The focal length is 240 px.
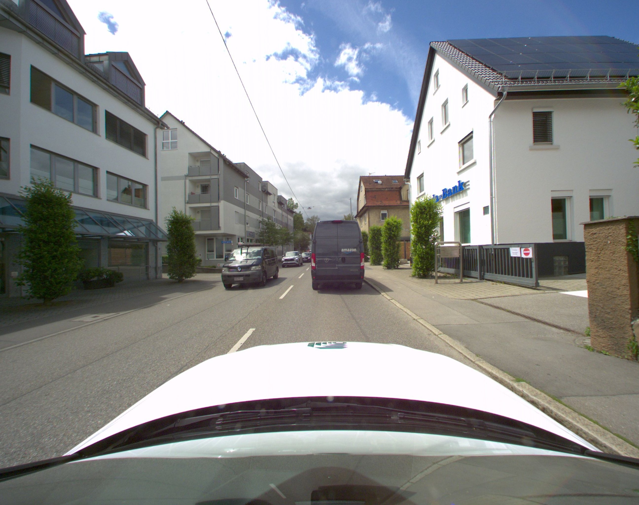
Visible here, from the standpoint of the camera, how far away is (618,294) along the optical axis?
119 inches

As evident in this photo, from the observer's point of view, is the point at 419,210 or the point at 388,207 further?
the point at 388,207

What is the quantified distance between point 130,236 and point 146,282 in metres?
3.02

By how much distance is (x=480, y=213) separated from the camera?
10335mm

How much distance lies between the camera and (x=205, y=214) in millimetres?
26538

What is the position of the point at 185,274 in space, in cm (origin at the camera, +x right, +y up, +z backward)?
(-772, -131, -1334)

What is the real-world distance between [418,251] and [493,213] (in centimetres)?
331

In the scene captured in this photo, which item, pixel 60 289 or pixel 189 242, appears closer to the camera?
pixel 60 289

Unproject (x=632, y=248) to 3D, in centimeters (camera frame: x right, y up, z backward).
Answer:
(381, 4, -295)

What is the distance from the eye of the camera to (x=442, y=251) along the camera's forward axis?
9553 millimetres

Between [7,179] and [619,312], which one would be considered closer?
[619,312]

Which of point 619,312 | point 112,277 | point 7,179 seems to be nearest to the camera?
point 619,312

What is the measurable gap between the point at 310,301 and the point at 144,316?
14.5ft

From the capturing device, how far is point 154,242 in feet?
51.4

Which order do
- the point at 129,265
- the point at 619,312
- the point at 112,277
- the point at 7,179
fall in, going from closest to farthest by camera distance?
1. the point at 619,312
2. the point at 7,179
3. the point at 112,277
4. the point at 129,265

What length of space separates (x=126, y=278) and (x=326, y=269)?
493 inches

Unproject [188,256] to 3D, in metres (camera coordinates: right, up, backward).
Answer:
(-7.90, -0.33, -13.94)

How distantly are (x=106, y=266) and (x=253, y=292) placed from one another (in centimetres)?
909

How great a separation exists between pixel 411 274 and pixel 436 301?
5.77 metres

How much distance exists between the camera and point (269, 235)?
32.9 metres

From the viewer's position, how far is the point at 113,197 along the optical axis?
13257 mm

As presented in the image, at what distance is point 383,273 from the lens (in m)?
14.8

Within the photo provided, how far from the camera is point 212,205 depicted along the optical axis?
24828 mm
